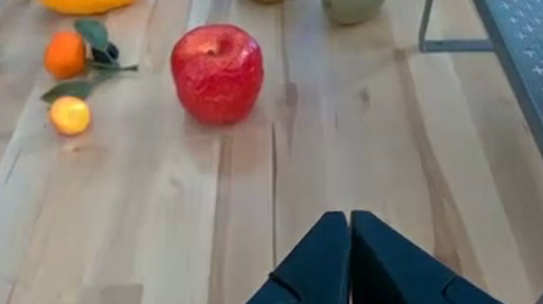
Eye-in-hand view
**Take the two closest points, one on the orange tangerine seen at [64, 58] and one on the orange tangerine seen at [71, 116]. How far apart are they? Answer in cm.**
5.6

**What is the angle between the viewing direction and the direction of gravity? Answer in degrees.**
41

